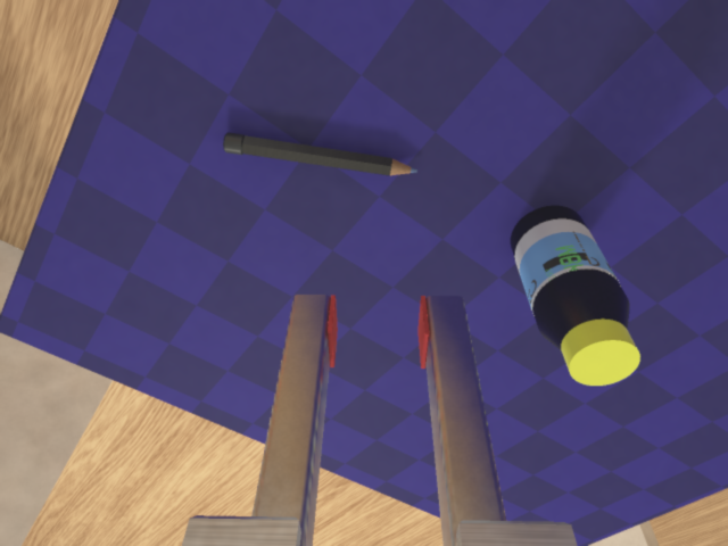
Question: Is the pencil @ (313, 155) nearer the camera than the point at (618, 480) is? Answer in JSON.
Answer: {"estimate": true}

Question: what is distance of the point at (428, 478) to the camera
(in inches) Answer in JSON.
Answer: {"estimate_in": 18.7}

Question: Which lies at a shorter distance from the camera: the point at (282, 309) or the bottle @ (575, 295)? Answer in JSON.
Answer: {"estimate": "bottle @ (575, 295)"}

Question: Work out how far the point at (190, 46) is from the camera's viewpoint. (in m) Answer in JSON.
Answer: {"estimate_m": 0.242}

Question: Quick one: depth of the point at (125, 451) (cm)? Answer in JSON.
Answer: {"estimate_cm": 164.9}

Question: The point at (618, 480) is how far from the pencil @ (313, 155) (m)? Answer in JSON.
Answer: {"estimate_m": 0.418}

